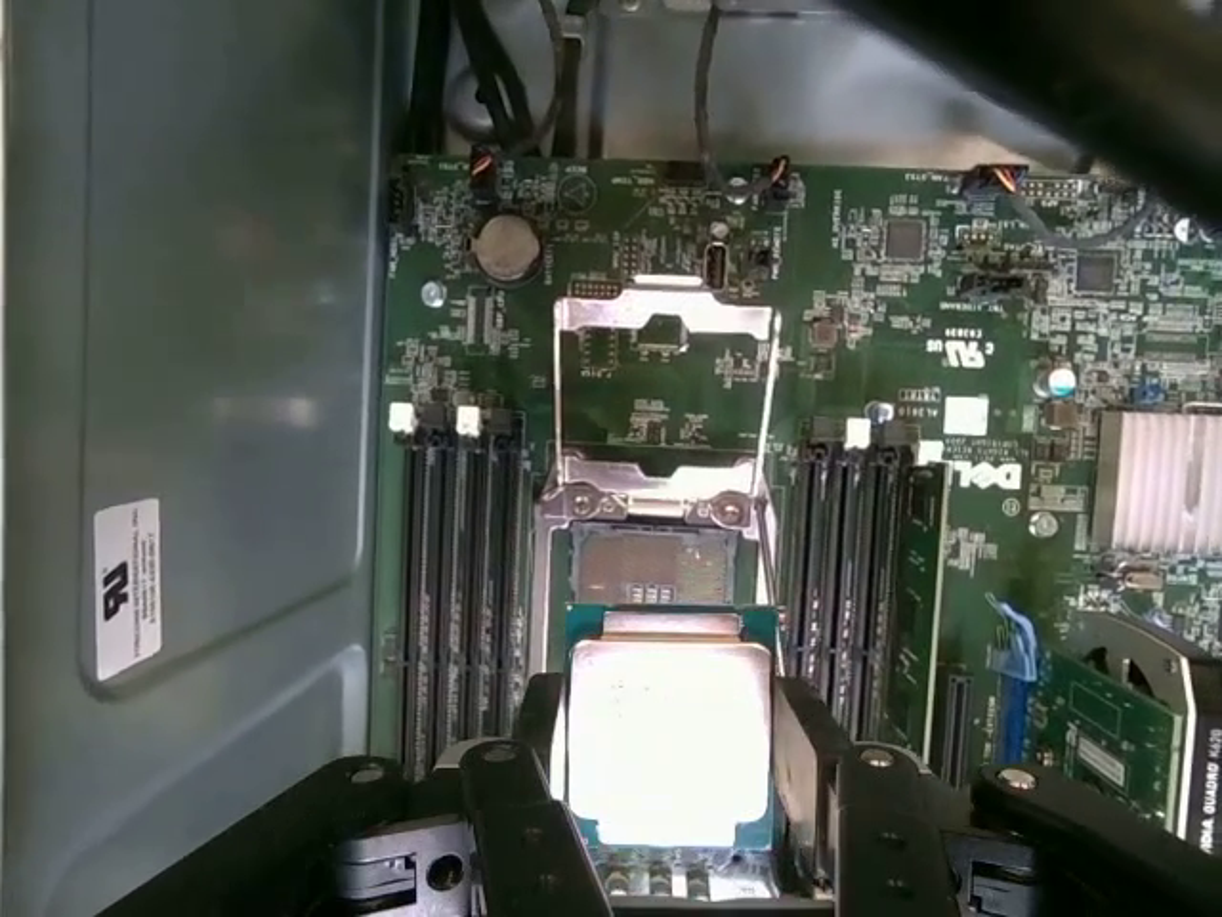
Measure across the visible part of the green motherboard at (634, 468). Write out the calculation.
Actual span ≈ 22.4 cm
Endpoints: (379, 451), (1094, 500)
Apparent span = sqrt((1094 - 379)^2 + (500 - 451)^2) = 717 px
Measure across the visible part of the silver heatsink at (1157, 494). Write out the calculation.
Actual span ≈ 4.2 cm
Endpoints: (1157, 413), (1157, 553)
Apparent span = 553 - 413 = 140 px
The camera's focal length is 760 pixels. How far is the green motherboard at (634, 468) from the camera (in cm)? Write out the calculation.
Depth = focal length * actual span / apparent span = 760 * 22.4 / 717 = 23.7 cm
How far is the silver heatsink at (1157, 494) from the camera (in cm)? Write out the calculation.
Depth = focal length * actual span / apparent span = 760 * 4.2 / 140 = 22.8 cm
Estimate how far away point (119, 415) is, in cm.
12.0
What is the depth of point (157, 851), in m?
0.14
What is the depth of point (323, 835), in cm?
9.1
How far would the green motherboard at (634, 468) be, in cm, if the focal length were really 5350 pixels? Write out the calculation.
Depth = focal length * actual span / apparent span = 5350 * 22.4 / 717 = 167.1 cm
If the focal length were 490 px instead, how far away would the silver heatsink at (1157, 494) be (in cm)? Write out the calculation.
Depth = focal length * actual span / apparent span = 490 * 4.2 / 140 = 14.7 cm
